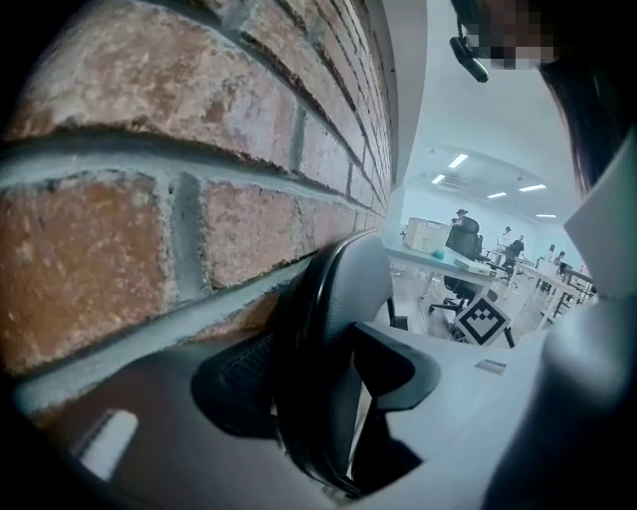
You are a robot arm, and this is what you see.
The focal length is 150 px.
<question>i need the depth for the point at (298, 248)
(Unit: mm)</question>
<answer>From the lens, the point at (298, 248) is about 109mm away.</answer>
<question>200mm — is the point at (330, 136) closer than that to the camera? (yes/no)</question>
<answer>Yes.</answer>
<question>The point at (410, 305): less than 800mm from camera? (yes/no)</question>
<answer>No.</answer>
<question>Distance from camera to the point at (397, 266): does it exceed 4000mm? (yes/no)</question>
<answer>No.</answer>
